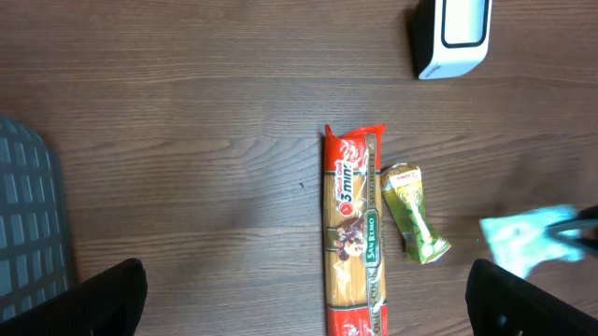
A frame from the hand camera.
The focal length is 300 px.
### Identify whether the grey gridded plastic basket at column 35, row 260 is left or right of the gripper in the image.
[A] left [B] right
[A]

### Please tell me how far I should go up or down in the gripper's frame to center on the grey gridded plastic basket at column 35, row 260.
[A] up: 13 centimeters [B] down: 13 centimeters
[B]

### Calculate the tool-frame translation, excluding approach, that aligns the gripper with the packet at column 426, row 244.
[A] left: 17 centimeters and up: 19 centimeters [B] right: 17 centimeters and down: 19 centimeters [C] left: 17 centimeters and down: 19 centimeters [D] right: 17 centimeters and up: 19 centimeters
[B]

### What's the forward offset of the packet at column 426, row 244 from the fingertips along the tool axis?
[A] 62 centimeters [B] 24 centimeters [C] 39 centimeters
[B]

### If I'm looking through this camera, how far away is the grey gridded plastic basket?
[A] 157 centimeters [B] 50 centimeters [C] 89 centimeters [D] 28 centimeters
[D]

